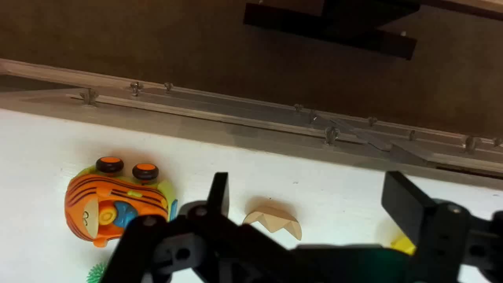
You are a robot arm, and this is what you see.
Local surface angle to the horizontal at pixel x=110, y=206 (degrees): 46 deg
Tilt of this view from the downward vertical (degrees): 14 deg
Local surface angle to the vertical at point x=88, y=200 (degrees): 73 deg
